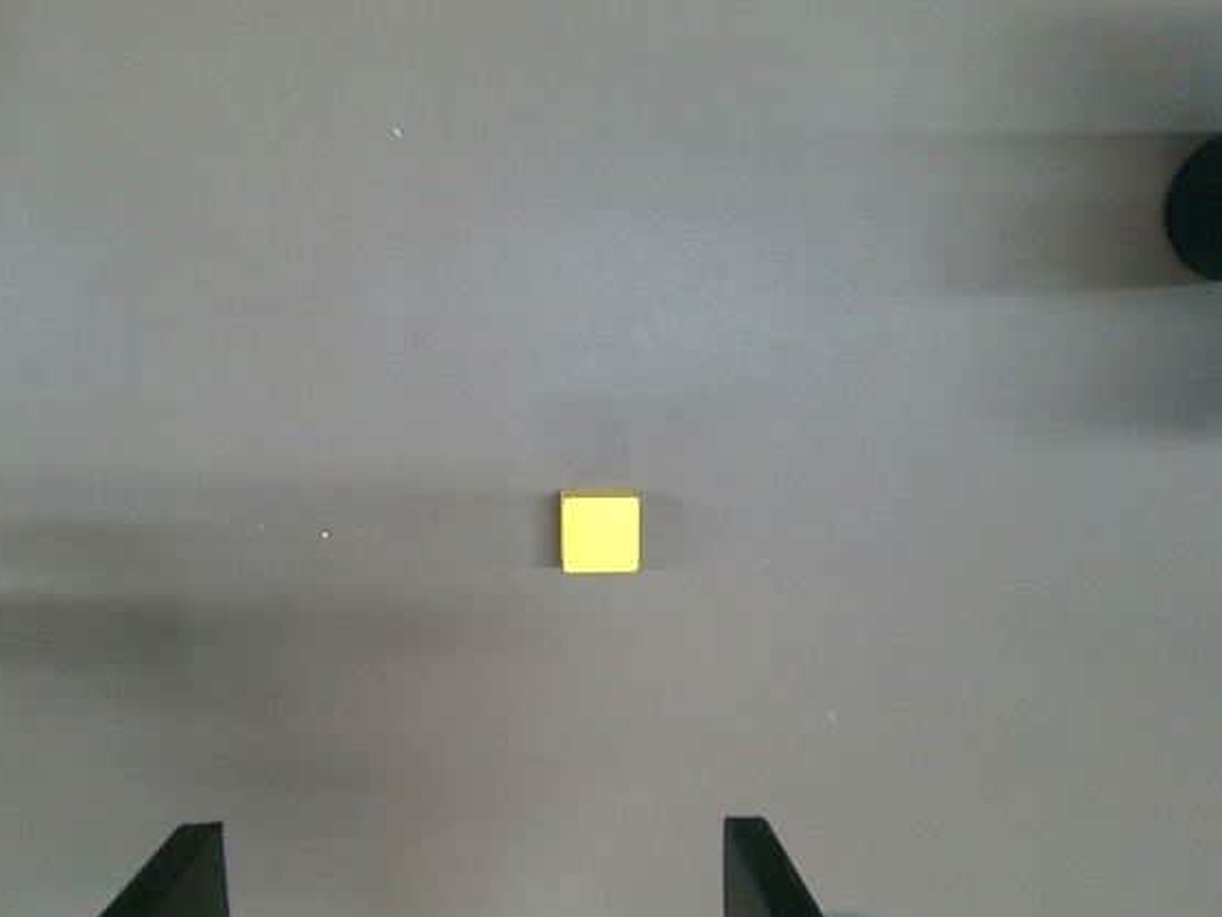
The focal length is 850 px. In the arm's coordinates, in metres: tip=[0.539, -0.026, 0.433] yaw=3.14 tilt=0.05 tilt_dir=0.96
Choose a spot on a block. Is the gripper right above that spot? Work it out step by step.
Block: at (598, 531)
Spot straight below the gripper: (527, 515)
Offset right in the picture ~ 0.048 m
Offset up in the picture ~ -0.005 m
Picture right, in the arm's axes = (cos(yaw), sin(yaw)) = (cos(3.14), sin(3.14)) = (-1.000, 0.002)
Picture up, in the arm's axes = (-sin(yaw), cos(yaw)) = (-0.002, -1.000)
Move = offset right * picture right + offset up * picture up = 0.048 * (-1.000, 0.002) + (-0.005) * (-0.002, -1.000) = (-0.048, 0.005) m
Goal = tip + move = (0.539, -0.026) + (-0.048, 0.005) = (0.491, -0.021) m
Length of the move = sqrt((-0.048)**2 + 0.005**2) = 0.048 m
Lined up (within 0.02 m)? 0.048 >= 0.02, so no
